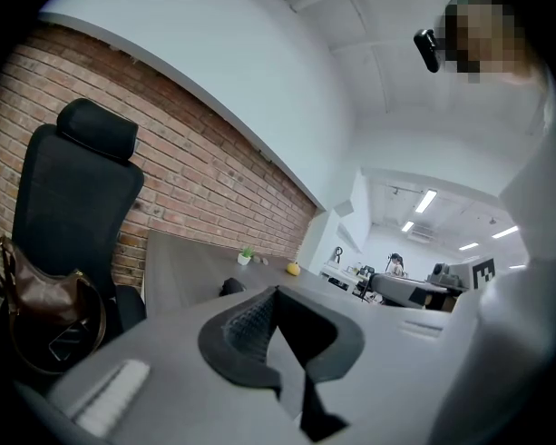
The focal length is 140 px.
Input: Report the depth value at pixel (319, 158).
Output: 45.5 inches
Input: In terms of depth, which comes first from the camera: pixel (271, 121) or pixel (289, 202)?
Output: pixel (271, 121)
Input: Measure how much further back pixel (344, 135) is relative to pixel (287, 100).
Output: 28.6 inches
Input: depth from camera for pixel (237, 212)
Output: 33.9 inches
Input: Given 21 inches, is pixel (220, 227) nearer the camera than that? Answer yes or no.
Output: no
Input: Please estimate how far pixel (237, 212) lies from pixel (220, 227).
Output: 5.7 inches
